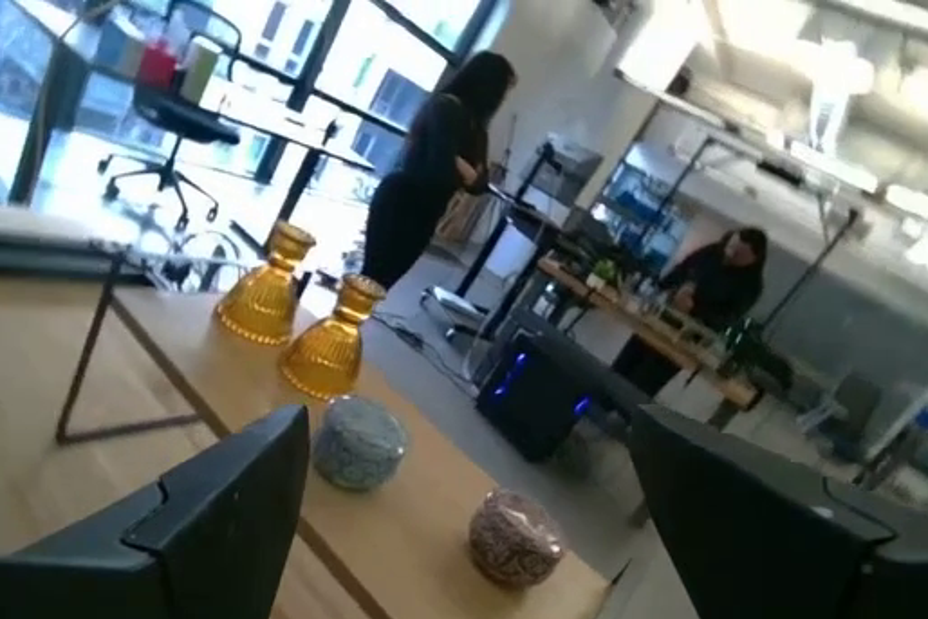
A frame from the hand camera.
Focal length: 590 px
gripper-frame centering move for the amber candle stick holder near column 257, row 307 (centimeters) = left by 15, then down by 10
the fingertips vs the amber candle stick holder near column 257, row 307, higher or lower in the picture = lower
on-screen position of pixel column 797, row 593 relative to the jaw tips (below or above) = below
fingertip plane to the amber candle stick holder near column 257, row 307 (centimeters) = 37
